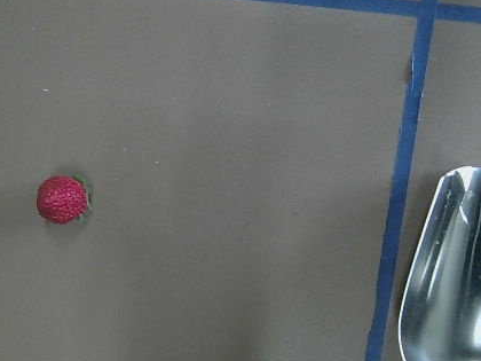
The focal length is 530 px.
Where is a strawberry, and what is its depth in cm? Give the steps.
Location: (64, 202)
Edges: (37, 199), (88, 199)
Apparent size = 88 - 37 = 51 px
True size ~ 3.1 cm
Depth = focal length * true size / apparent size = 530 * 3.1 / 51 = 32.2 cm
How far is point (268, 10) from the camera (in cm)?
34.0
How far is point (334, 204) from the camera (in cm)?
33.7
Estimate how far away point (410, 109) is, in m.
0.331
